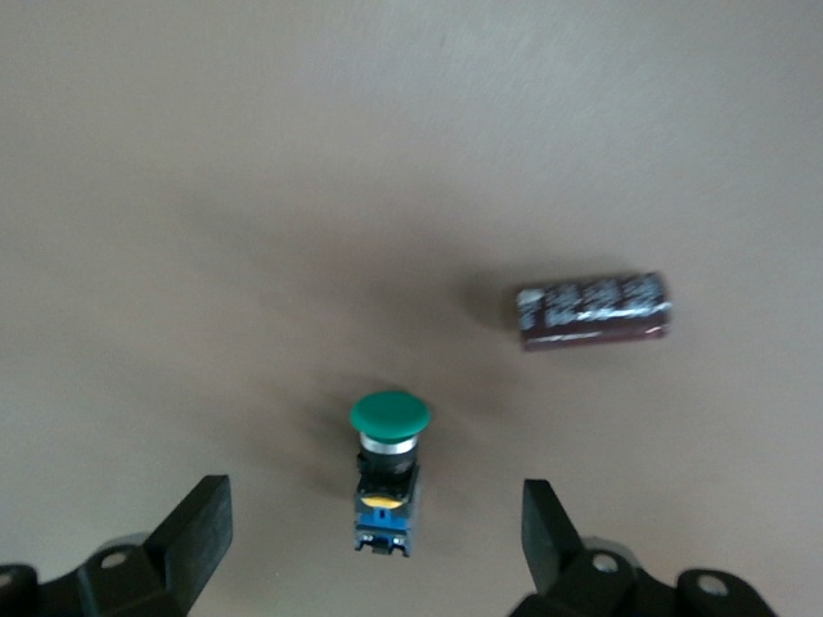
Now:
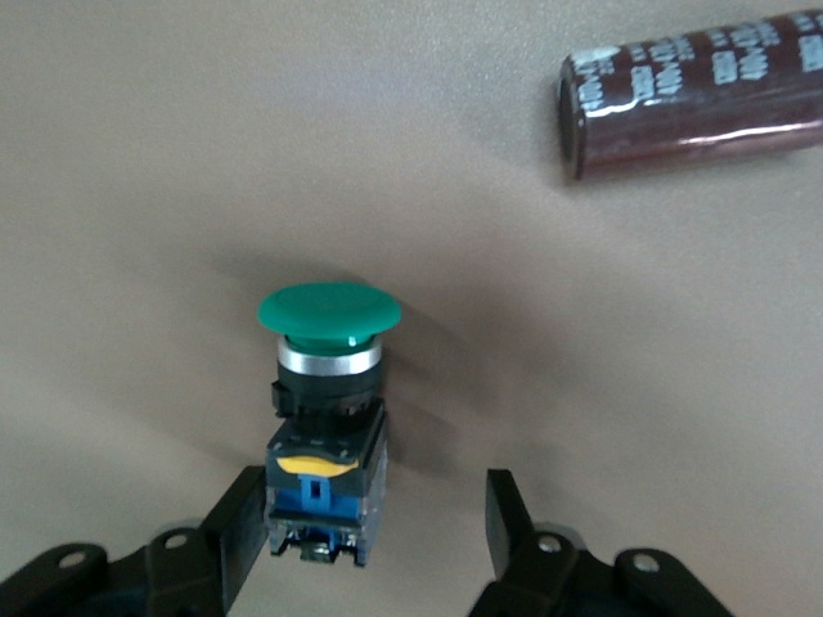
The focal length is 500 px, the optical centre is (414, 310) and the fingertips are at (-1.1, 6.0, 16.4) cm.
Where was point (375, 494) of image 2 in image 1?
[414, 513]
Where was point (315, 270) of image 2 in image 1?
[375, 382]
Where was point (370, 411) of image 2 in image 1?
[412, 469]
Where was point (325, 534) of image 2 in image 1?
[386, 538]
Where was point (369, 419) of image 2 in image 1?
[411, 473]
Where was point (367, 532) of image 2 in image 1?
[410, 537]
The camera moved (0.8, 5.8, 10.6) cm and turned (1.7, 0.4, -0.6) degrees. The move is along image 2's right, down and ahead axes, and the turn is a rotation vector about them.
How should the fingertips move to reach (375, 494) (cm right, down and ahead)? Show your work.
Match in image 1: (414, 513)
Lens distortion: small
With the camera's turn undone = (414, 513) rotated by (-1.7, -0.4, 0.6) degrees = (408, 530)
Shift in y = 530 - 494 = 36 px
Pixels from centre = 530 - 310 = 220 px
Depth = (focal length * move down - pixels from centre * move ahead) / shift = (500 * 5.8 - 220 * 10.6) / 36 = (2900 - 2332) / 36 = 568 / 36 = 15.8 cm
Right of the camera = (x - centre x) * depth / focal length = (375 - 414) * 15.8 / 500 = -1.2 cm
Down from the camera = (y - centre y) * depth / focal length = (494 - 310) * 15.8 / 500 = 5.8 cm
Offset = (right, down, depth) - fingertips = (-1.2, 5.8, 15.8) - (-1.1, 6.0, 16.4) = (-0.1, -0.2, -0.6) cm
Between the fingers? yes
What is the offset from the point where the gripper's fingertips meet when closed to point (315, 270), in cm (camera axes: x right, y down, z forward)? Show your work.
Match in image 1: (375, 382)
Lens distortion: small
With the camera's turn undone = (375, 382) rotated by (-1.7, -0.4, 0.6) degrees = (370, 397)
Shift in y = 397 - 270 = 127 px
Pixels from centre = 397 - 310 = 87 px
Depth = (focal length * move down - pixels from centre * move ahead) / shift = (500 * 5.8 - 87 * 10.6) / 127 = (2900 - 922.2) / 127 = 1977.8 / 127 = 15.6 cm
Right of the camera = (x - centre x) * depth / focal length = (315 - 414) * 15.6 / 500 = -3.1 cm
Down from the camera = (y - centre y) * depth / focal length = (270 - 310) * 15.6 / 500 = -1.2 cm
Offset = (right, down, depth) - fingertips = (-3.1, -1.2, 15.6) - (-1.1, 6.0, 16.4) = (-2.0, -7.2, -0.8) cm
Between the fingers? no
